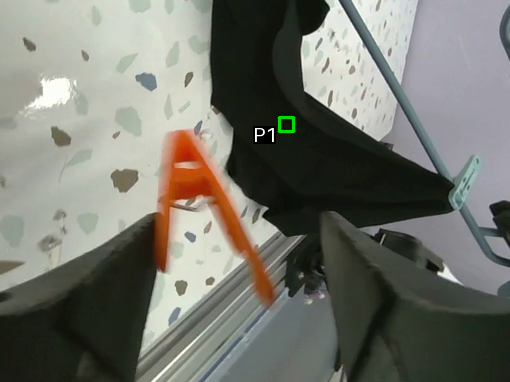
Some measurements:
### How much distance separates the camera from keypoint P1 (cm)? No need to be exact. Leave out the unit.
27

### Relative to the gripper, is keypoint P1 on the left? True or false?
False.

